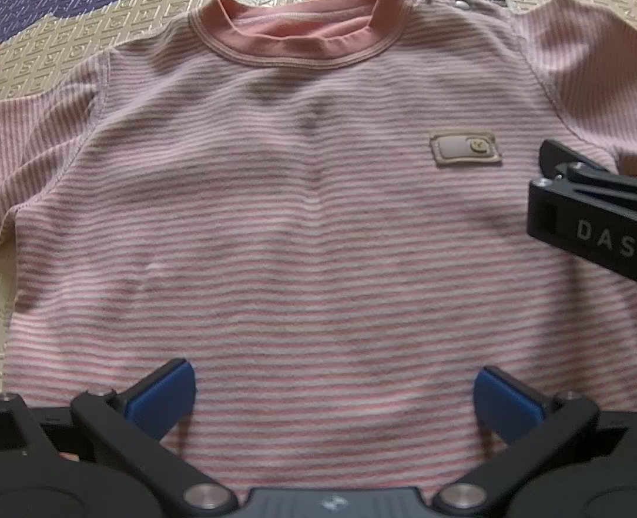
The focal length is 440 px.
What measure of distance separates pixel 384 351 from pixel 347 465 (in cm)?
4.3

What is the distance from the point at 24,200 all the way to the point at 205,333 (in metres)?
0.129

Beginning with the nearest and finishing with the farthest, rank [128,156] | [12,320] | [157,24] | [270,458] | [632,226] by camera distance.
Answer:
[632,226], [270,458], [12,320], [128,156], [157,24]

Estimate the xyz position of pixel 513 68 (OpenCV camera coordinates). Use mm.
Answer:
(105, -104, 205)

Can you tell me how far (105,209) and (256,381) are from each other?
109 mm

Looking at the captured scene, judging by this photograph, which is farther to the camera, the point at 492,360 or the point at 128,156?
the point at 128,156

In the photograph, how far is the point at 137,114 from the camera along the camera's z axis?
8.04 inches

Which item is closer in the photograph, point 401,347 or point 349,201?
point 401,347

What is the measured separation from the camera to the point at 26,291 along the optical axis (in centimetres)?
16.8

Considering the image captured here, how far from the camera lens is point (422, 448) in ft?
0.452

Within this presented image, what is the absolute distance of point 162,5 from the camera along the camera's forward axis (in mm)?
264

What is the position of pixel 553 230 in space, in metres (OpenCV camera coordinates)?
(0.074, -0.009, 0.123)

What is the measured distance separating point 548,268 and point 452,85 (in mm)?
106

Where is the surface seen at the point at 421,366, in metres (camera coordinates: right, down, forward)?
(0.037, 0.039, 0.151)

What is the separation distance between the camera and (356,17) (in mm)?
234

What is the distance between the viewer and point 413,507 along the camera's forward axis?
0.060 m

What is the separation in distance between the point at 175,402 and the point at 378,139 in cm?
14.1

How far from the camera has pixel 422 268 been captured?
167mm

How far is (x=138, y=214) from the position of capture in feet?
0.602

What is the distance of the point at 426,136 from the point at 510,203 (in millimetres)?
50

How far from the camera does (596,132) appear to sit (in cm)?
18.9

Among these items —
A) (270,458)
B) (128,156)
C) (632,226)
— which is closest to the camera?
(632,226)
